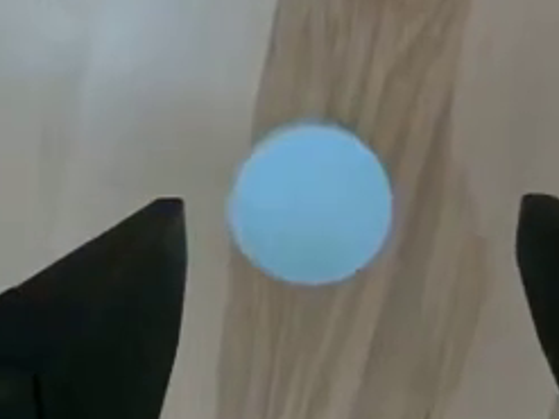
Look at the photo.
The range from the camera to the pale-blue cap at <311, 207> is 123 millimeters.
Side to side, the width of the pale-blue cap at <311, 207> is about 27 millimeters.
